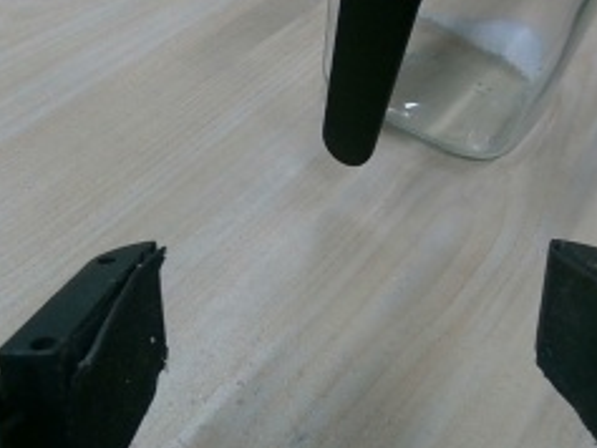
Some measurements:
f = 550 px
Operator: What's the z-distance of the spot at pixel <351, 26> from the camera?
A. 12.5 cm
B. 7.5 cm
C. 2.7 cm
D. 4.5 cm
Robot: A. 12.5 cm
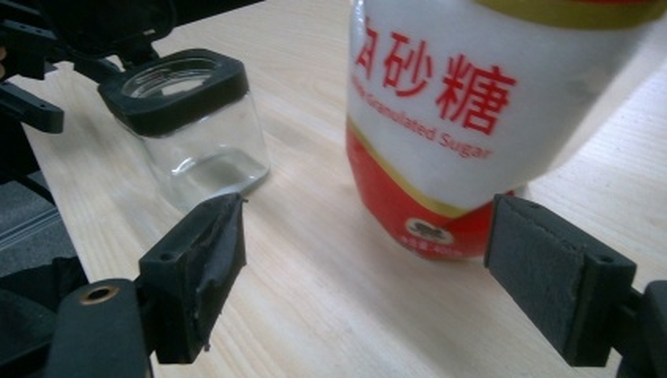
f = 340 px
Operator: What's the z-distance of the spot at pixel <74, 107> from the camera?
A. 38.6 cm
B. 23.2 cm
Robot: A. 38.6 cm
